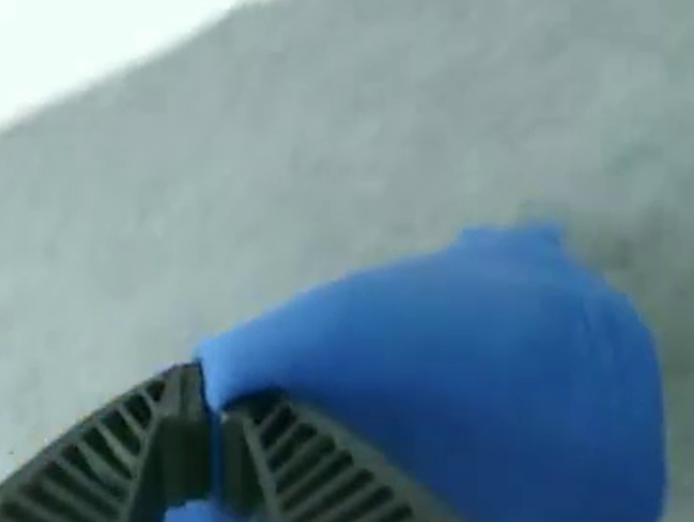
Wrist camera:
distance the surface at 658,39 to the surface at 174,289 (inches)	9.9
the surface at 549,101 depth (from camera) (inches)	16.0
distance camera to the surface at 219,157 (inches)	18.1
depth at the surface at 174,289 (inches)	17.0
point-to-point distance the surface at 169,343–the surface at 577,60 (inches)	9.1
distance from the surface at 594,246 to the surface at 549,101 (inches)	3.0
